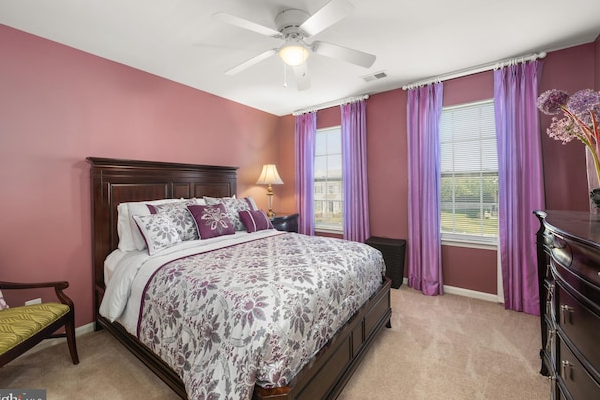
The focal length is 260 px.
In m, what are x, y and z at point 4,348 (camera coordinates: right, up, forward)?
(-1.74, -0.87, 1.52)

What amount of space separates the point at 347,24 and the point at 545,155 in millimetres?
2433

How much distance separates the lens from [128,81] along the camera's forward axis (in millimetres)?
2825

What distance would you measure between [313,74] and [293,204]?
2.32 meters

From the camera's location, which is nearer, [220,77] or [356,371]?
[356,371]

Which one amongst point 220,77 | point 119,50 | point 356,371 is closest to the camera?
point 356,371

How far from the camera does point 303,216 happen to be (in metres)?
4.55

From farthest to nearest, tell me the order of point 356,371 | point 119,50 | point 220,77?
1. point 220,77
2. point 119,50
3. point 356,371

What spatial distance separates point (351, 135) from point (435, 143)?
117cm

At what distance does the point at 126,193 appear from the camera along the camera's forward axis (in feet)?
8.96

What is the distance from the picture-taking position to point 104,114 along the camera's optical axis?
2.65 metres

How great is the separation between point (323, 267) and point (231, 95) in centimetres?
300

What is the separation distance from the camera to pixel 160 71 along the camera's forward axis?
117 inches

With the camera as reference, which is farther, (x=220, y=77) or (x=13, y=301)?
(x=220, y=77)

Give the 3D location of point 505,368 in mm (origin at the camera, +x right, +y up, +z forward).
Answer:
(1519, -1246, 1962)

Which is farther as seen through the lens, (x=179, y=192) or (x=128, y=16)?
(x=179, y=192)

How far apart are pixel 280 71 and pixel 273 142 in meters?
1.83

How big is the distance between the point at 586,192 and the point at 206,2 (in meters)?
3.78

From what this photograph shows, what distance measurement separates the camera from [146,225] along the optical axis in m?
2.29

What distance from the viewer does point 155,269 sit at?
1.91 m

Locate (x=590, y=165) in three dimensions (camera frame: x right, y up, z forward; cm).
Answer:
(234, 28, 214)

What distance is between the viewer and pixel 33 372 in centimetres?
195

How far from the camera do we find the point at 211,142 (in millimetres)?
3710
